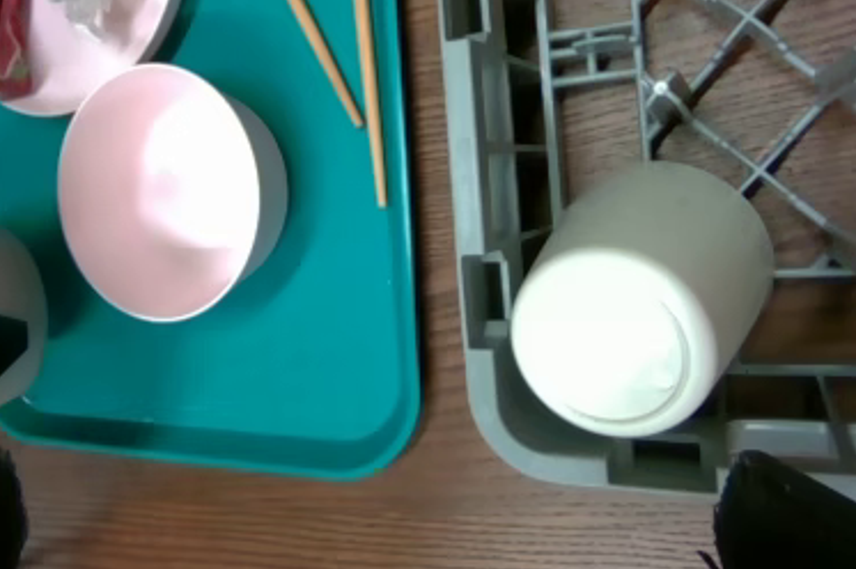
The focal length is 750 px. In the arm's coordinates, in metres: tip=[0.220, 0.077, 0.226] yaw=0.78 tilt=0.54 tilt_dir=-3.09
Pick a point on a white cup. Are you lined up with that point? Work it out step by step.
White cup: pixel (646, 287)
Where the gripper would land: (549, 311)
Offset right in the image ≈ 0.025 m
Offset up in the image ≈ 0.009 m
Image right, in the arm's axes = (cos(yaw), sin(yaw)) = (cos(0.78), sin(0.78)) = (0.711, 0.703)
Image up, in the arm's axes = (-sin(yaw), cos(yaw)) = (-0.703, 0.711)
Move = offset right × image right + offset up × image up = 0.025 × (0.711, 0.703) + 0.009 × (-0.703, 0.711) = (0.011, 0.024) m
Goal = tip + move = (0.220, 0.077) + (0.011, 0.024) = (0.231, 0.101) m
Length of the move = √(0.011² + 0.024²) = 0.026 m
Lined up (within 0.02 m)? 0.026 ≥ 0.02, so no
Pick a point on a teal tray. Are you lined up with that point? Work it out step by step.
Teal tray: pixel (269, 388)
Where the gripper would land: (549, 311)
Offset right in the image ≈ -0.162 m
Offset up in the image ≈ -0.076 m
Image right, in the arm's axes = (cos(yaw), sin(yaw)) = (cos(0.78), sin(0.78)) = (0.711, 0.703)
Image up, in the arm's axes = (-sin(yaw), cos(yaw)) = (-0.703, 0.711)
Move = offset right × image right + offset up × image up = -0.162 × (0.711, 0.703) + (-0.076) × (-0.703, 0.711) = (-0.062, -0.168) m
Goal = tip + move = (0.220, 0.077) + (-0.062, -0.168) = (0.158, -0.091) m
Length of the move = √((-0.062)² + (-0.168)²) = 0.179 m
Lined up (within 0.02 m)? 0.179 ≥ 0.02, so no
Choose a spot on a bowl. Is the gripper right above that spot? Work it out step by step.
Bowl: pixel (173, 175)
Where the gripper would land: (549, 311)
Offset right in the image ≈ -0.214 m
Offset up in the image ≈ 0.033 m
Image right, in the arm's axes = (cos(yaw), sin(yaw)) = (cos(0.78), sin(0.78)) = (0.711, 0.703)
Image up, in the arm's axes = (-sin(yaw), cos(yaw)) = (-0.703, 0.711)
Move = offset right × image right + offset up × image up = -0.214 × (0.711, 0.703) + 0.033 × (-0.703, 0.711) = (-0.175, -0.127) m
Goal = tip + move = (0.220, 0.077) + (-0.175, -0.127) = (0.045, -0.050) m
Length of the move = √((-0.175)² + (-0.127)²) = 0.216 m
Lined up (within 0.02 m)? 0.216 ≥ 0.02, so no
